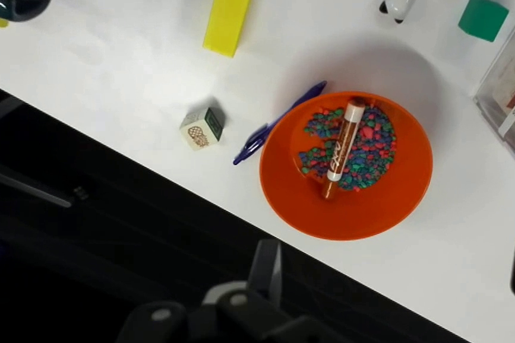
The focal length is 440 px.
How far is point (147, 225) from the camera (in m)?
1.449
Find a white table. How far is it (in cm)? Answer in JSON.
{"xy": [480, 234], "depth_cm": 57.6}
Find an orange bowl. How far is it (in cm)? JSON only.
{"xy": [344, 220], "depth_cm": 50.5}
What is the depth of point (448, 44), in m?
0.431
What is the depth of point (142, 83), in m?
0.449
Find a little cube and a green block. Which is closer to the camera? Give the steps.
Little cube: at (202, 129), depth ~ 44.9 cm
Green block: at (484, 17), depth ~ 39.2 cm
Depths: 39.2 < 44.9
Answer: green block
